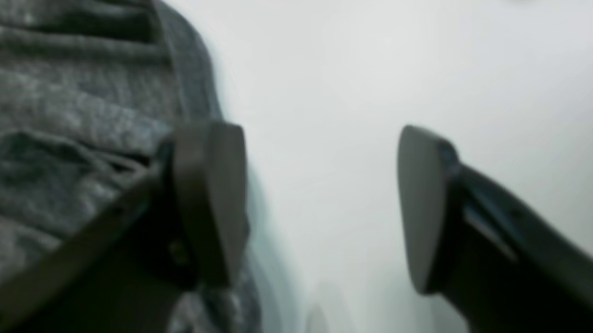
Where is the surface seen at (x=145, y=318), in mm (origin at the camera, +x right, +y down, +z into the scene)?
(-30, 30, 80)

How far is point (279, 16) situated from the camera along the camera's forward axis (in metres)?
0.203

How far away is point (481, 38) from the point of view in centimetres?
20.2

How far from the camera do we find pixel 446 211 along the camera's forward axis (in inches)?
3.16

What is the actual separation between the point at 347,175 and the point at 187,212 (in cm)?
10.9

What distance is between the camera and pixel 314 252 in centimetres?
17.4

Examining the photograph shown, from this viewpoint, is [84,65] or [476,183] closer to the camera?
[476,183]

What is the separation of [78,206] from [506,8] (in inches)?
8.88

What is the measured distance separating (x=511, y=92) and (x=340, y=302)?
0.133 meters

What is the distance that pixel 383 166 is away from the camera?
18.4 cm

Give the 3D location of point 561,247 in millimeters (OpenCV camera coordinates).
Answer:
(44, 13, 63)

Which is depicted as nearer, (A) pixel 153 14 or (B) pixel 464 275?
(B) pixel 464 275

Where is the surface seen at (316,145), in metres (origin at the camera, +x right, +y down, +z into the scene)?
(0.010, -0.010, 0.186)

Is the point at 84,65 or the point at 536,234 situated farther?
the point at 84,65

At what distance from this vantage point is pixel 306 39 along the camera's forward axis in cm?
20.0

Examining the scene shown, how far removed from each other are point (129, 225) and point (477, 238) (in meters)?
0.066

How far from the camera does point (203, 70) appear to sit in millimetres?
192

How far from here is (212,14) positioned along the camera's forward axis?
0.667ft

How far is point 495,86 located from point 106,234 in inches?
7.40

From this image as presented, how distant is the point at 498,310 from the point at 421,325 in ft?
0.346

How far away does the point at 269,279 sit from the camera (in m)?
0.170
